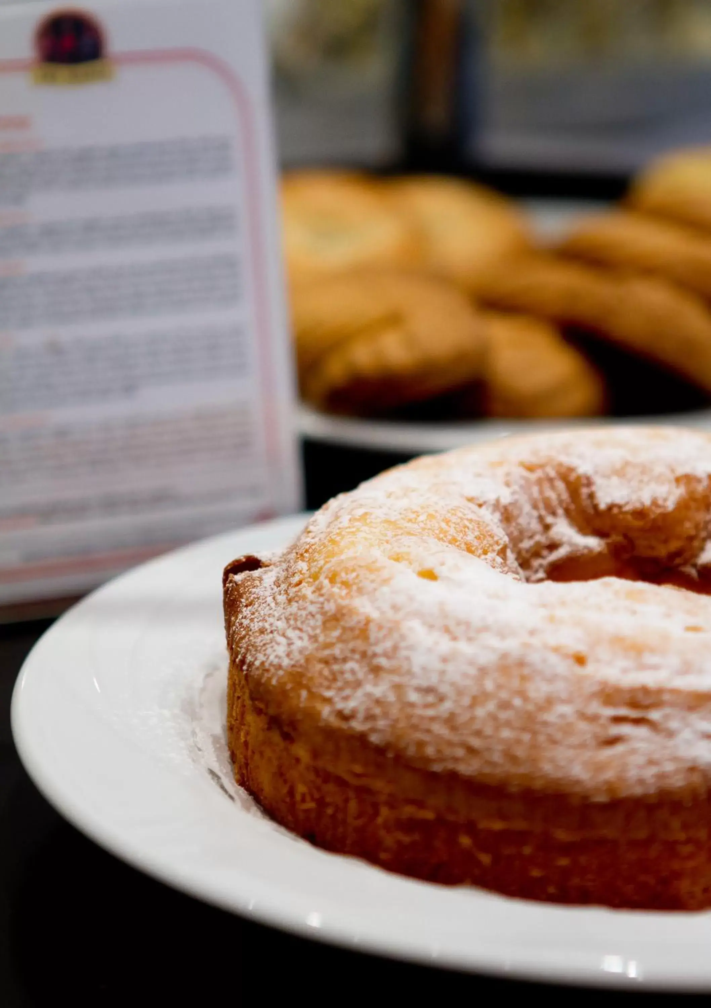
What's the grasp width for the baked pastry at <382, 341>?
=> The width across the baked pastry at <382, 341> works out to 9.5 cm.
